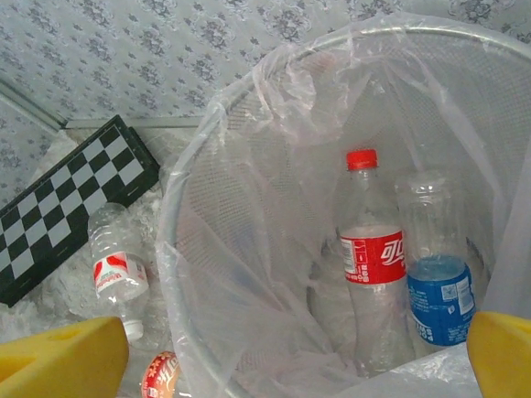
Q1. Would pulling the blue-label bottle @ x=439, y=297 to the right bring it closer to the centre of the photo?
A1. no

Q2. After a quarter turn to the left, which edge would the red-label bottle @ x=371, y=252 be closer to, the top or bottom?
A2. top

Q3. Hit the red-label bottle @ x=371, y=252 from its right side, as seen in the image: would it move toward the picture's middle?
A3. yes

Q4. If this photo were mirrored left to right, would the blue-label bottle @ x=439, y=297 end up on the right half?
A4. no

